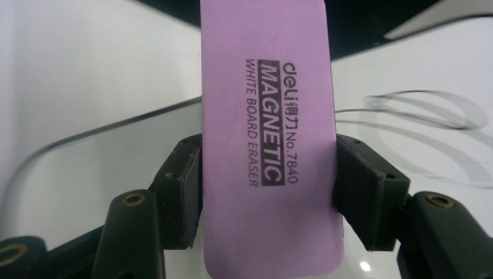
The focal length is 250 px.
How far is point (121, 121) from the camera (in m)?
0.221
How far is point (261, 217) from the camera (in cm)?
9.1
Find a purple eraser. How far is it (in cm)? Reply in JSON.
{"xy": [272, 235], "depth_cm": 9.1}
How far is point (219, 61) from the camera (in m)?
0.090
